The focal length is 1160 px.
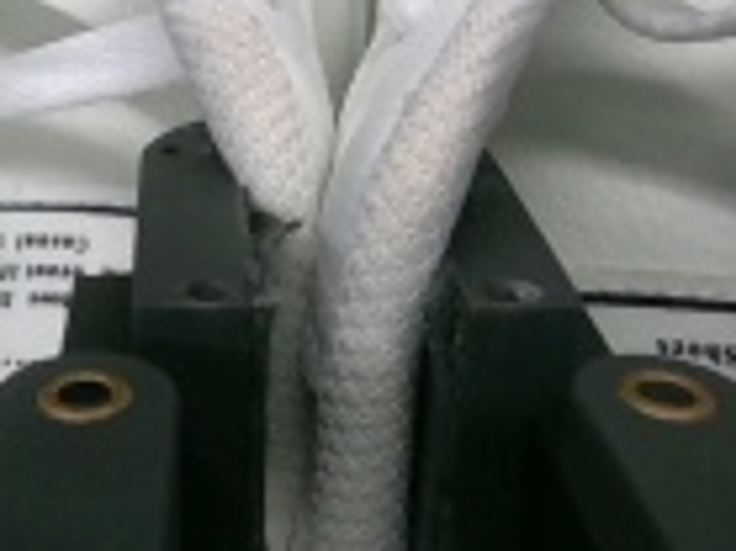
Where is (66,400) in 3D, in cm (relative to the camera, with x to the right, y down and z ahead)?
(-1.9, 0.8, 7.3)

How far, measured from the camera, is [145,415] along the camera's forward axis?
7.1cm

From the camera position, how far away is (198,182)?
0.101 m

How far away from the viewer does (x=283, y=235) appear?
0.334ft

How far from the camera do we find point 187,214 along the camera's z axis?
9.2 centimetres

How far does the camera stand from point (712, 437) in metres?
0.074

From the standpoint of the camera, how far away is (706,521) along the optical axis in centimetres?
6.6

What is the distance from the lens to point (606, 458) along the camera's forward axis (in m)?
0.072

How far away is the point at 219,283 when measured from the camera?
0.083 m

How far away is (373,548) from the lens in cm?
9.5
